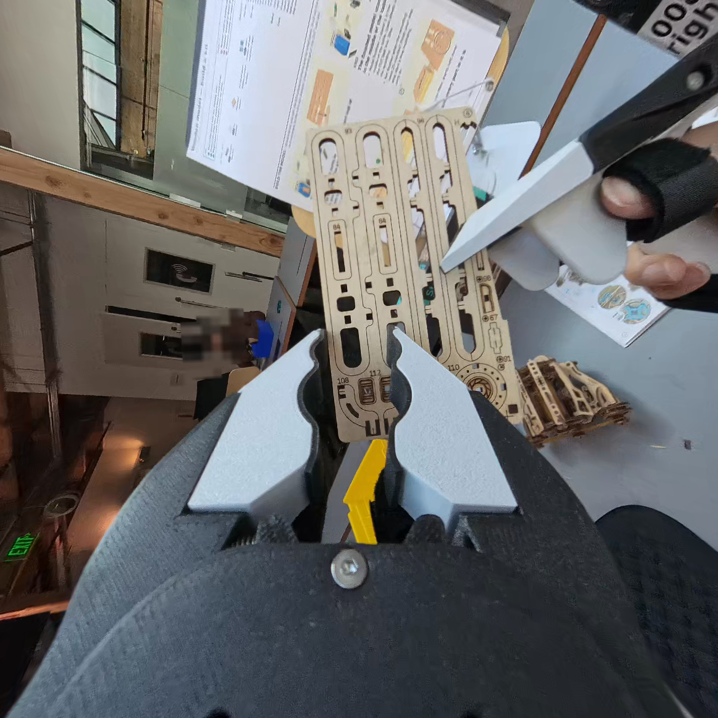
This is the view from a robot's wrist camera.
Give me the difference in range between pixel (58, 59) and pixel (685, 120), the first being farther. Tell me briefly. Approximately 2407 mm.
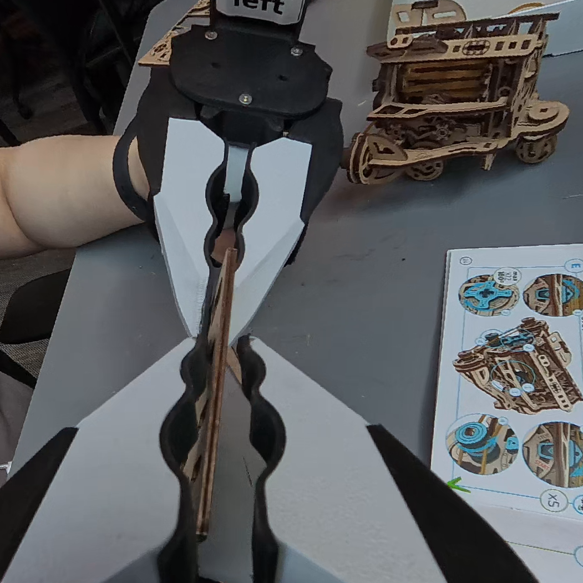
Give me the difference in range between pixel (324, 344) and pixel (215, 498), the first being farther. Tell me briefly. Approximately 47 mm.
